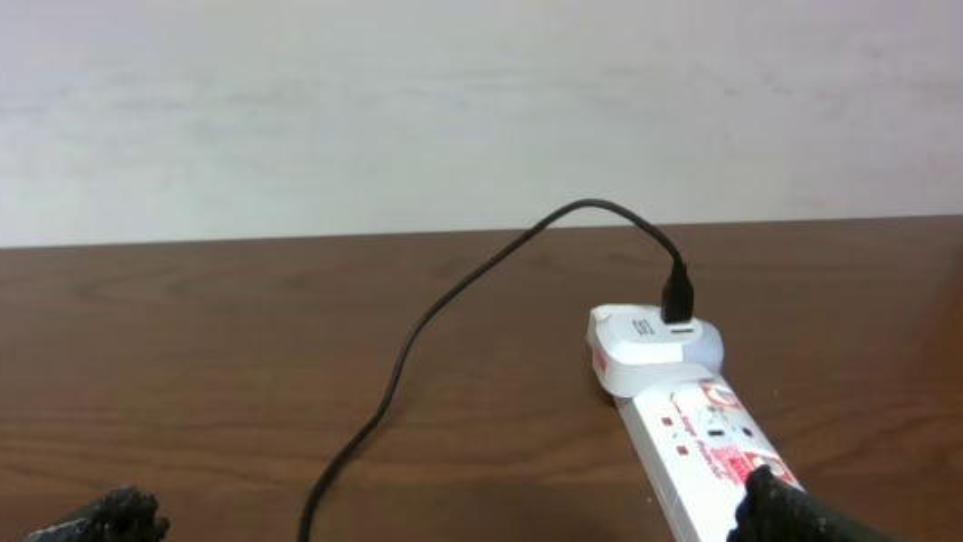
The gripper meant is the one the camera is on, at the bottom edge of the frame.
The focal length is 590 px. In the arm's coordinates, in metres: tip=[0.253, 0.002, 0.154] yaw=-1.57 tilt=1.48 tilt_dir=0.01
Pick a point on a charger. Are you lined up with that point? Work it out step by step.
Charger: at (398, 362)
Going straight down, the gripper lands: below the image
Error right in the image ≈ -0.033 m
Error up in the image ≈ 0.272 m
Image right, in the arm's axes = (cos(yaw), sin(yaw)) = (cos(-1.57), sin(-1.57)) = (0.001, -1.000)
Image up, in the arm's axes = (-sin(yaw), cos(yaw)) = (1.000, 0.001)
Move = error right * image right + error up * image up = -0.033 * (0.001, -1.000) + 0.272 * (1.000, 0.001) = (0.272, 0.033) m
New position = tip + move = (0.253, 0.002) + (0.272, 0.033) = (0.525, 0.035) m
Distance to move = sqrt(0.272^2 + 0.033^2) = 0.274 m
Lined up (within 0.02 m)? 0.274 >= 0.02, so no
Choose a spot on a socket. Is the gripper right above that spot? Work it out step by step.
Socket: at (698, 443)
Going straight down, the gripper lands: below the image
Error right in the image ≈ 0.129 m
Error up in the image ≈ 0.167 m
Image right, in the arm's axes = (cos(yaw), sin(yaw)) = (cos(-1.57), sin(-1.57)) = (0.001, -1.000)
Image up, in the arm's axes = (-sin(yaw), cos(yaw)) = (1.000, 0.001)
Move = error right * image right + error up * image up = 0.129 * (0.001, -1.000) + 0.167 * (1.000, 0.001) = (0.167, -0.129) m
New position = tip + move = (0.253, 0.002) + (0.167, -0.129) = (0.420, -0.127) m
Distance to move = sqrt(0.167^2 + (-0.129)^2) = 0.211 m
Lined up (within 0.02 m)? 0.211 >= 0.02, so no
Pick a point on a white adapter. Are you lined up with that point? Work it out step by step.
White adapter: at (651, 340)
Going straight down, the gripper lands: below the image
Error right in the image ≈ 0.116 m
Error up in the image ≈ 0.218 m
Image right, in the arm's axes = (cos(yaw), sin(yaw)) = (cos(-1.57), sin(-1.57)) = (0.001, -1.000)
Image up, in the arm's axes = (-sin(yaw), cos(yaw)) = (1.000, 0.001)
Move = error right * image right + error up * image up = 0.116 * (0.001, -1.000) + 0.218 * (1.000, 0.001) = (0.218, -0.116) m
New position = tip + move = (0.253, 0.002) + (0.218, -0.116) = (0.471, -0.114) m
Distance to move = sqrt(0.218^2 + (-0.116)^2) = 0.247 m
Lined up (within 0.02 m)? 0.247 >= 0.02, so no
